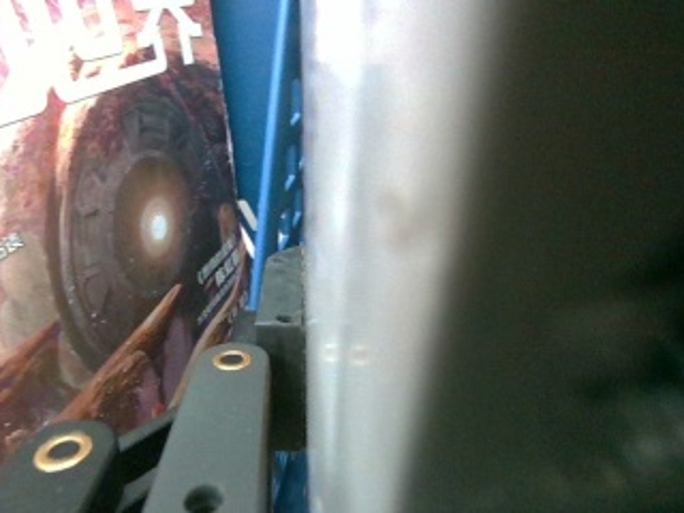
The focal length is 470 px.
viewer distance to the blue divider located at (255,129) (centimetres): 22.0
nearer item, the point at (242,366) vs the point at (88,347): point at (242,366)
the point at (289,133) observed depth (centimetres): 12.0
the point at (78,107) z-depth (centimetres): 12.3
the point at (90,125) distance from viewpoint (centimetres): 12.8
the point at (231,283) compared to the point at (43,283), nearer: point at (43,283)
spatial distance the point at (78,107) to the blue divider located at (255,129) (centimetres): 10.4
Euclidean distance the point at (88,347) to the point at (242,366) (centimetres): 7.7
